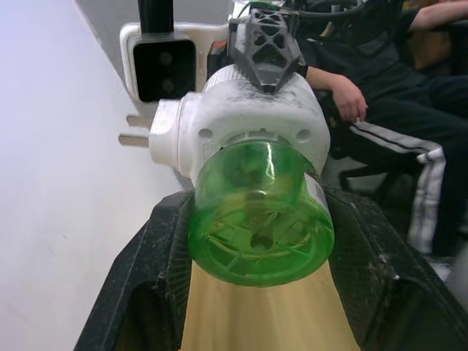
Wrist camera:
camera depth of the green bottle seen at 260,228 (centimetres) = 8.2
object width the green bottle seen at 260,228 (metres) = 0.037
